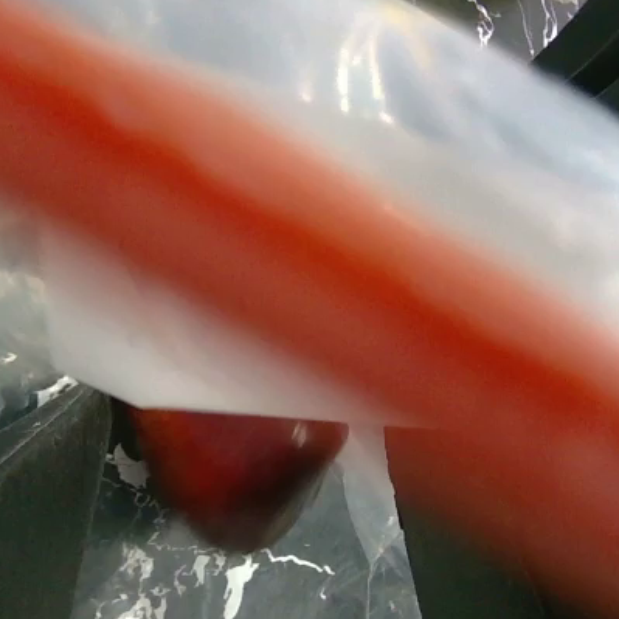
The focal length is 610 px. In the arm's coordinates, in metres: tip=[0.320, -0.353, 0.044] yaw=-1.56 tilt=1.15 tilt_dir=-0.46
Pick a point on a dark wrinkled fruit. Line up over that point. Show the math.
Dark wrinkled fruit: pixel (238, 475)
Spot straight below the gripper: (242, 402)
Offset right in the picture ~ -0.004 m
Offset up in the picture ~ -0.017 m
Picture right, in the arm's axes = (cos(yaw), sin(yaw)) = (cos(-1.56), sin(-1.56)) = (0.011, -1.000)
Picture up, in the arm's axes = (-sin(yaw), cos(yaw)) = (1.000, 0.011)
Move = offset right * picture right + offset up * picture up = -0.004 * (0.011, -1.000) + (-0.017) * (1.000, 0.011) = (-0.017, 0.004) m
New position = tip + move = (0.320, -0.353) + (-0.017, 0.004) = (0.303, -0.349) m
Length of the move = sqrt((-0.017)**2 + 0.004**2) = 0.017 m
Lined up before the move (within 0.02 m)? 0.017 < 0.02, so yes
